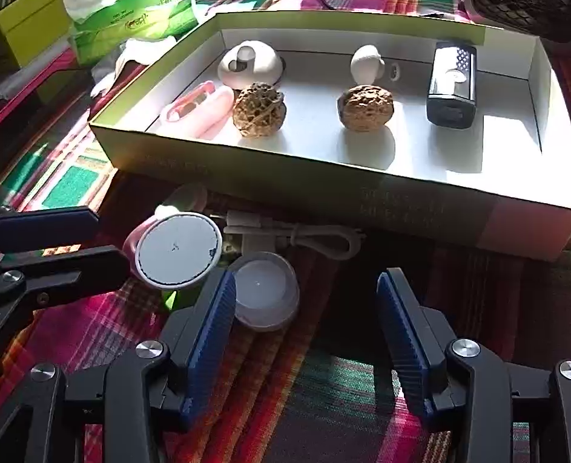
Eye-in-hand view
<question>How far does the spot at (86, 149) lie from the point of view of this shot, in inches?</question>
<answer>9.3</answer>
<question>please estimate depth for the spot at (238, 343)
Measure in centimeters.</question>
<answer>14.0</answer>
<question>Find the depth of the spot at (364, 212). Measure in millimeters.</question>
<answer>150</answer>
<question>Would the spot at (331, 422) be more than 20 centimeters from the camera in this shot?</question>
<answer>no</answer>
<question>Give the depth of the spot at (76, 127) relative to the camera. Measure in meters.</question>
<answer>0.260</answer>
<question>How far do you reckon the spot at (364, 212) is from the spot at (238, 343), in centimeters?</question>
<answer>7.3</answer>
